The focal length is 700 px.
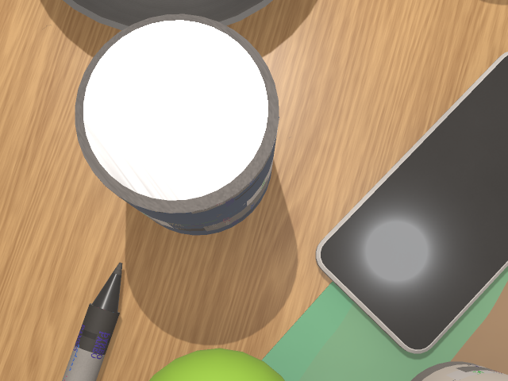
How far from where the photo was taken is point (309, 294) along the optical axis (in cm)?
35.1

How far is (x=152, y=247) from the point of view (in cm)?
35.4

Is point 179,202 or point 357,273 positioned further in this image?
point 357,273

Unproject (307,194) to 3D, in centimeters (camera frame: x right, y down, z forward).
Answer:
(2.7, 0.2, 35.8)

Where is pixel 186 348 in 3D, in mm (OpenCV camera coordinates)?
(-33, 78, 347)

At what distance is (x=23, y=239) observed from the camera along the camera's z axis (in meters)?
0.355

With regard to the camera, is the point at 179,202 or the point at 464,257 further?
the point at 464,257

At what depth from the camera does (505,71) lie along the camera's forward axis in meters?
0.356

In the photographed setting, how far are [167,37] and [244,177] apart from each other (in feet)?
0.191

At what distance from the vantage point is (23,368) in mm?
346

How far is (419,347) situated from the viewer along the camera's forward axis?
0.337 metres

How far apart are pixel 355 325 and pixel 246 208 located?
0.085m

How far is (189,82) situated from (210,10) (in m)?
0.115

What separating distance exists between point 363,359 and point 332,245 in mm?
58

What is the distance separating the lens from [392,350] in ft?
1.132

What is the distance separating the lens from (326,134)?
14.25 inches

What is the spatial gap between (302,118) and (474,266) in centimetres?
11.3

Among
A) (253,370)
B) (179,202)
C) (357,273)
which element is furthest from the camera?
(357,273)

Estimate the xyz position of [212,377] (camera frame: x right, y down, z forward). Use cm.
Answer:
(-1.7, 7.6, 28.5)

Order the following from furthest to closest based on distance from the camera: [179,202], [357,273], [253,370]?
1. [357,273]
2. [253,370]
3. [179,202]

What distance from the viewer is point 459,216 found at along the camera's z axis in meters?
0.346

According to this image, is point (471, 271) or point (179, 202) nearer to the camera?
point (179, 202)

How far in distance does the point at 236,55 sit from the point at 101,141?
0.188 ft
